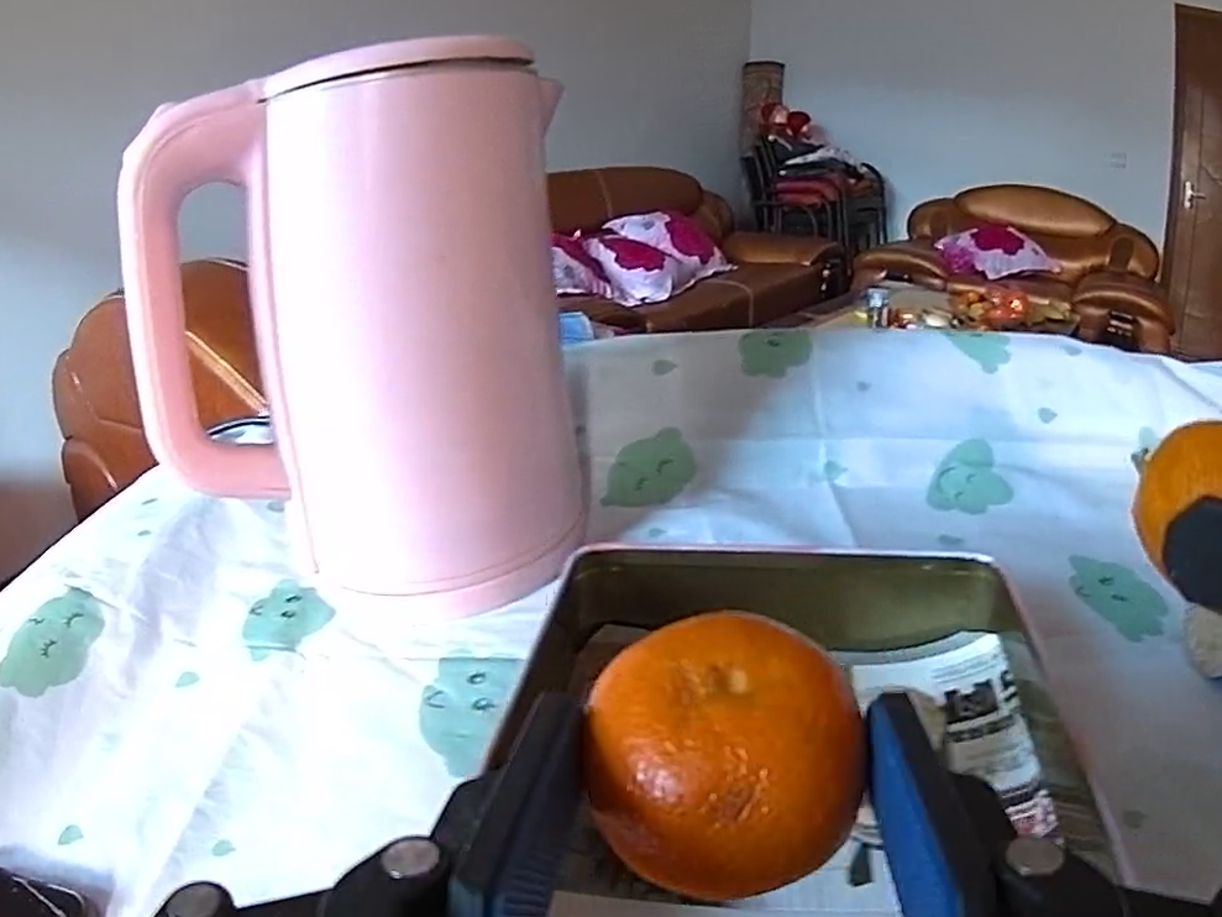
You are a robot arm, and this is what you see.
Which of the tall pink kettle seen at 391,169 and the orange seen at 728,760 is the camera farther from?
the tall pink kettle
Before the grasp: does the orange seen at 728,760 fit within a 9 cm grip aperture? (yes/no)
yes
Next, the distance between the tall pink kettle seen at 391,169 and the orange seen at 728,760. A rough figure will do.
23 cm
